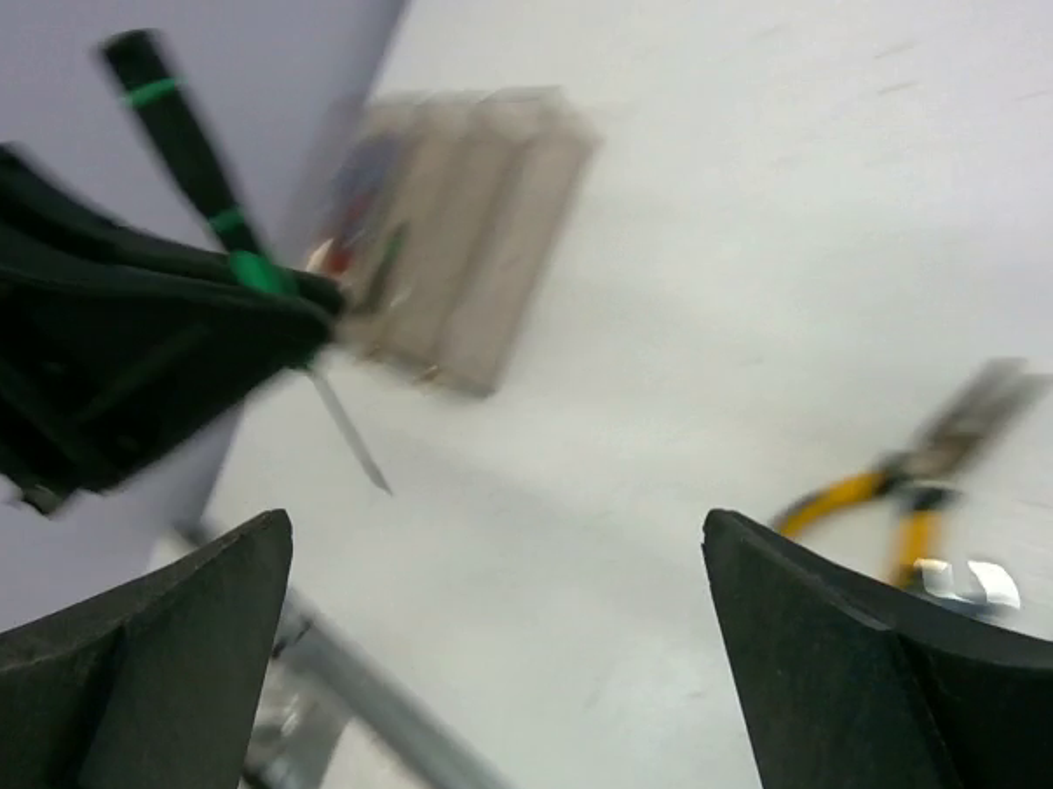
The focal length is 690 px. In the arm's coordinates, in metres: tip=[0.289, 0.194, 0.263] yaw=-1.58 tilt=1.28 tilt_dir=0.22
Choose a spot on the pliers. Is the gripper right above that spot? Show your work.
Pliers: at (916, 474)
Going straight down, the gripper lands at: (813, 616)
Error right in the picture: about 0.059 m
Error up in the picture: about 0.066 m
Picture right, in the arm's axes = (cos(yaw), sin(yaw)) = (cos(-1.58), sin(-1.58)) = (-0.009, -1.000)
Picture up, in the arm's axes = (-sin(yaw), cos(yaw)) = (1.000, -0.009)
Move = error right * picture right + error up * picture up = 0.059 * (-0.009, -1.000) + 0.066 * (1.000, -0.009) = (0.065, -0.060) m
Target = tip + move = (0.289, 0.194) + (0.065, -0.060) = (0.354, 0.134) m
Length of the move = sqrt(0.065^2 + (-0.060)^2) = 0.088 m
Lined up (within 0.02 m)? 0.088 >= 0.02, so no
